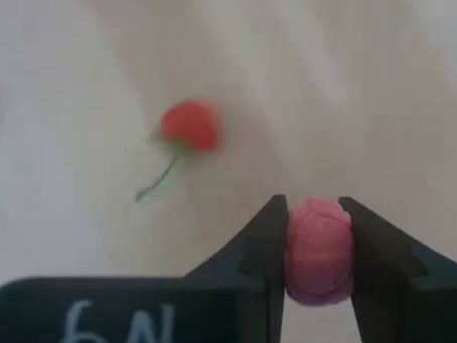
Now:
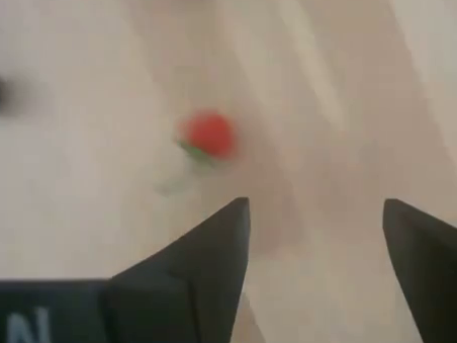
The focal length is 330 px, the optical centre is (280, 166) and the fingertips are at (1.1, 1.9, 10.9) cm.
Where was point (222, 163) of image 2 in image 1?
[208, 157]
